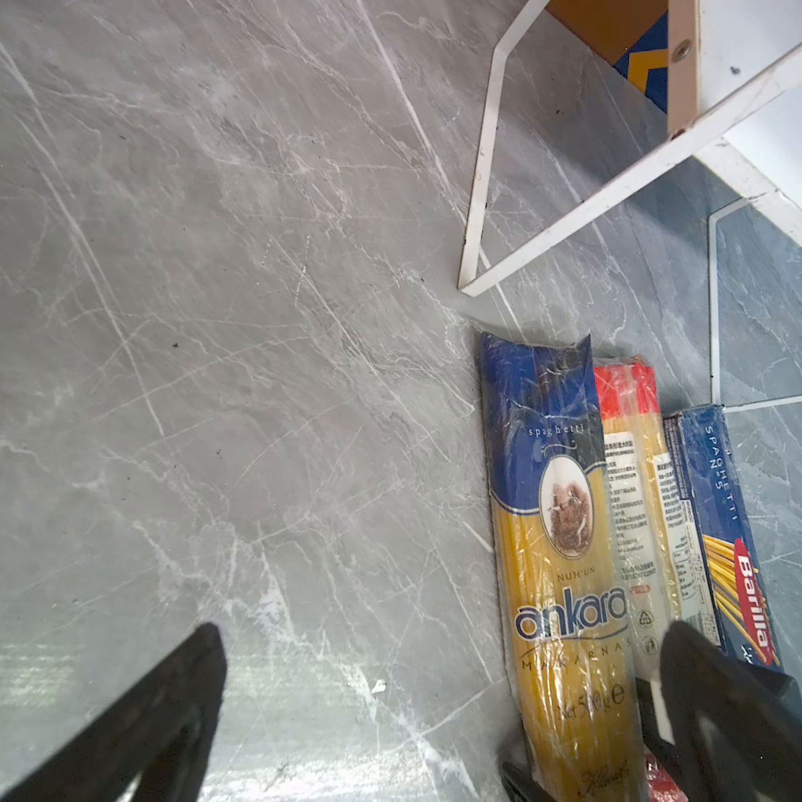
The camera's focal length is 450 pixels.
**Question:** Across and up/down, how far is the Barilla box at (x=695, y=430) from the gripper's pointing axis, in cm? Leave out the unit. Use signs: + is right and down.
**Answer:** (19.6, 9.1)

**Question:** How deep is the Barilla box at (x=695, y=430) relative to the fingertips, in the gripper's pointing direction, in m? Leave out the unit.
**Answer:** 0.233

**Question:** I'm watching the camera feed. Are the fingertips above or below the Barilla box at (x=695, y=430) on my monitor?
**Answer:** below

